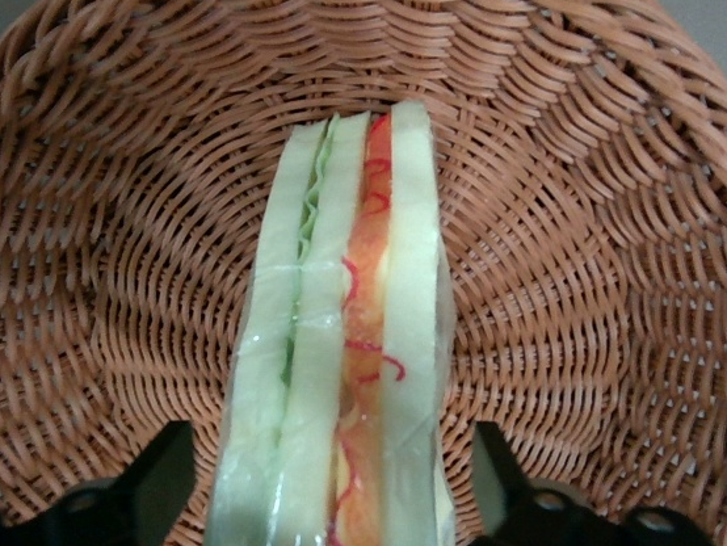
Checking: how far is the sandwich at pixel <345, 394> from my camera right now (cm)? 11.5 cm
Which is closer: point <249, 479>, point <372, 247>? point <249, 479>
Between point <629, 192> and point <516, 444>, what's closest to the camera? point <629, 192>
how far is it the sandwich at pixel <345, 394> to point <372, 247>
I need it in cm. 3.8 cm
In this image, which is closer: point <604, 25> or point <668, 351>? point <604, 25>
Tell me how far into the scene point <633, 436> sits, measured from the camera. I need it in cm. 19.6 cm
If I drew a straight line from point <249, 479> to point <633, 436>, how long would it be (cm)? 15.7 cm
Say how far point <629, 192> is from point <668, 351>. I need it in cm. 6.1 cm
